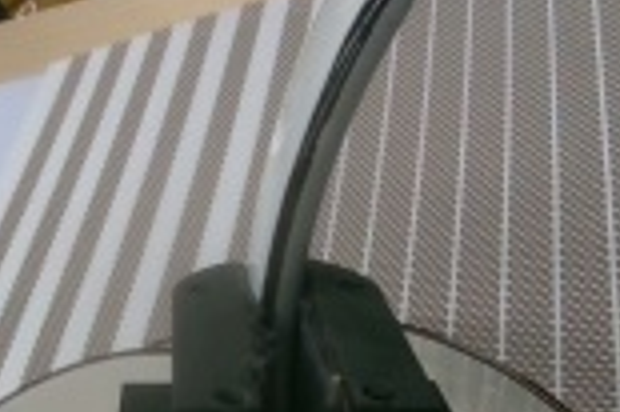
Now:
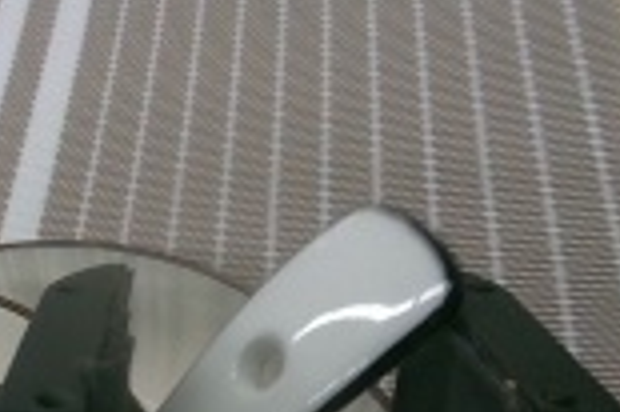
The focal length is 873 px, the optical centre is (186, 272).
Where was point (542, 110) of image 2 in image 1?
out of view
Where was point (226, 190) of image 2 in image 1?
[455, 259]
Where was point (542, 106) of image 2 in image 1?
out of view
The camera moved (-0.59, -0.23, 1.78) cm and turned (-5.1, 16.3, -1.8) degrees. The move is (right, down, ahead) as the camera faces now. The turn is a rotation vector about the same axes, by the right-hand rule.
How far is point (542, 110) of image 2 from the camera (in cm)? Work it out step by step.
In image 1: out of view, so can't triangulate
Depth ≈ 21.4 cm
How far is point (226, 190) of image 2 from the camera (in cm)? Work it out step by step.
In image 1: (455, 259)
Lens distortion: small
Without the rotation = (455, 259) rotated by (5.1, -16.3, 1.8) degrees = (201, 187)
Shift in x = 201 - 226 = -25 px
Pixels from centre = 201 - 186 = 15 px
Depth = (focal length × move right - pixels from centre × move ahead) / shift = (873 × (-0.59) - 15 × 1.78) / (-25) = (-515.07 - 26.7) / (-25) = -541.77 / (-25) = 21.7 cm
